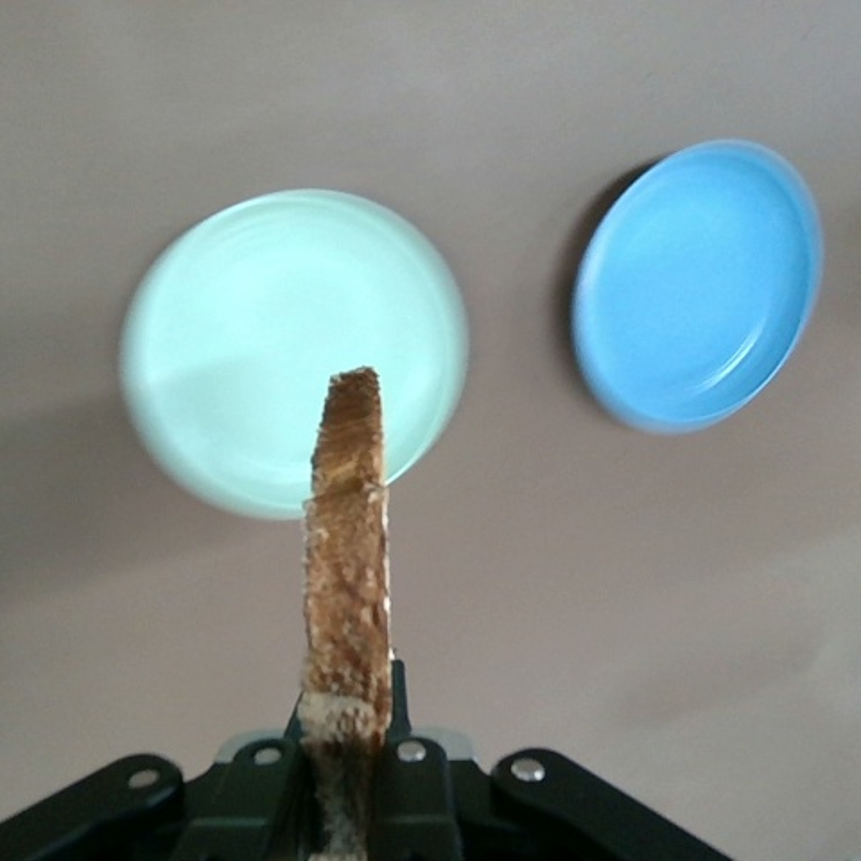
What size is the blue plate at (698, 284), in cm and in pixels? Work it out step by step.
Real size ≈ 20.7 cm
Edges: (611, 413), (781, 157)
Apparent size = sqrt((781 - 611)^2 + (413 - 157)^2) = 307 px
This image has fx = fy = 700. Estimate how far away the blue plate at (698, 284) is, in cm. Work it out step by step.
Distance = focal length * real size / apparent size = 700 * 20.7 / 307 = 47.2 cm
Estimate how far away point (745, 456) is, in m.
0.581
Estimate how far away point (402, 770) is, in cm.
11.1
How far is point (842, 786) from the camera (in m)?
0.782
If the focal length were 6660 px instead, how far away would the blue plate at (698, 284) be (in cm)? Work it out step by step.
Distance = focal length * real size / apparent size = 6660 * 20.7 / 307 = 449.1 cm
